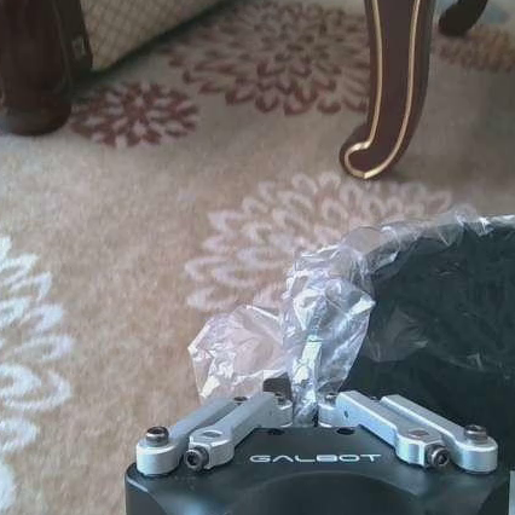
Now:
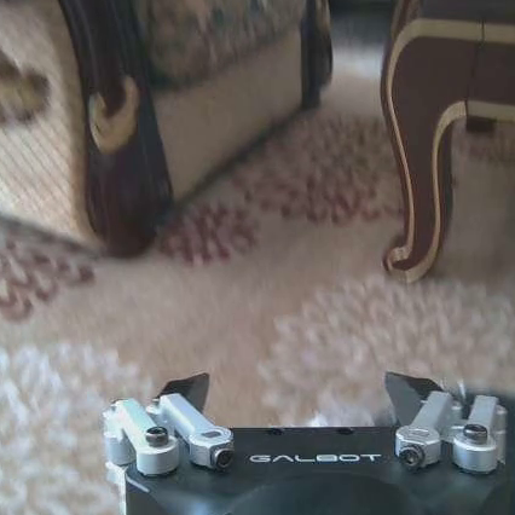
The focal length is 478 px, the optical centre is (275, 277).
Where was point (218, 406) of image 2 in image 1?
[132, 306]
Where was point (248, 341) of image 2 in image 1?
[175, 235]
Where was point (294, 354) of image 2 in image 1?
[229, 253]
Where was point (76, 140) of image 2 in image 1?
out of view
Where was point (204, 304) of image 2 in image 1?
[125, 191]
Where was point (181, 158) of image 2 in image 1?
[104, 15]
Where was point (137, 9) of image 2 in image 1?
out of view
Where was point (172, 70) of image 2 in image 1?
out of view
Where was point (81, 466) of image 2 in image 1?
out of view
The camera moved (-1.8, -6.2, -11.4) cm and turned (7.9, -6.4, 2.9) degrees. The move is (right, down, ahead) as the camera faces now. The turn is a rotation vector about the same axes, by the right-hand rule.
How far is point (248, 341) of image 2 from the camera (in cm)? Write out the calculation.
Match in image 1: (175, 235)
Lens distortion: small
With the camera's turn undone = (175, 235) rotated by (-7.9, 6.4, -2.9) degrees = (230, 305)
Parallax in y = 305 - 341 = -36 px
Pixels from centre = 305 - 277 = 28 px
Depth = (focal length · move down - pixels from centre · move ahead) / parallax = (478 · (-6.2) - 28 · (-11.4)) / (-36) = (-2963.6 - (-319.2)) / (-36) = -2644.4 / (-36) = 73.5 cm
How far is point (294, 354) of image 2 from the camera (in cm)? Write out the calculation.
Match in image 1: (229, 253)
Lens distortion: small
With the camera's turn undone = (229, 253) rotated by (-7.9, 6.4, -2.9) degrees = (283, 320)
Parallax in y = 320 - 354 = -34 px
Pixels from centre = 320 - 277 = 43 px
Depth = (focal length · move down - pixels from centre · move ahead) / parallax = (478 · (-6.2) - 43 · (-11.4)) / (-34) = (-2963.6 - (-490.2)) / (-34) = -2473.4 / (-34) = 72.7 cm
